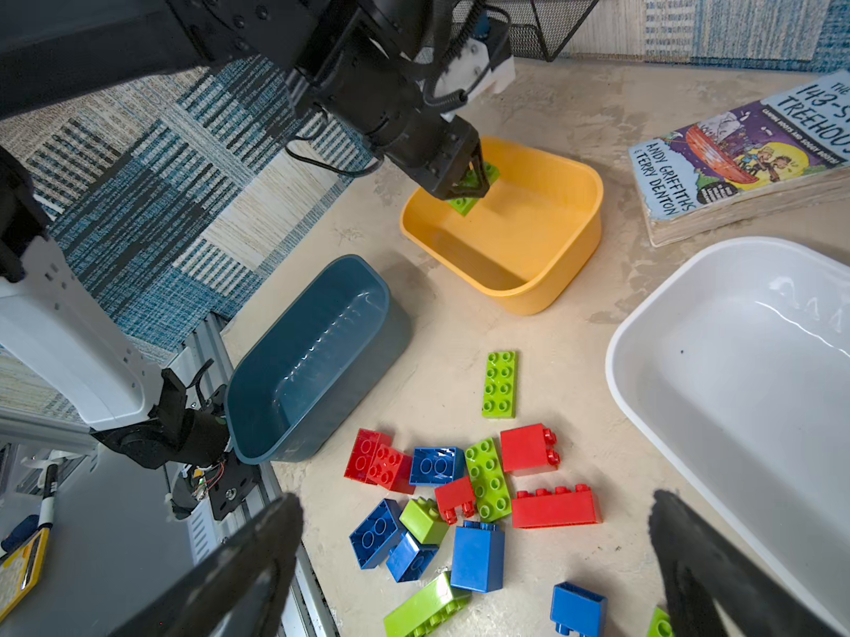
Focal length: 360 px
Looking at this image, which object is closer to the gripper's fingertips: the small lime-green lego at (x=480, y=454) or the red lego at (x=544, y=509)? The red lego
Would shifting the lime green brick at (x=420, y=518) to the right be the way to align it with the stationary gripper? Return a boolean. True
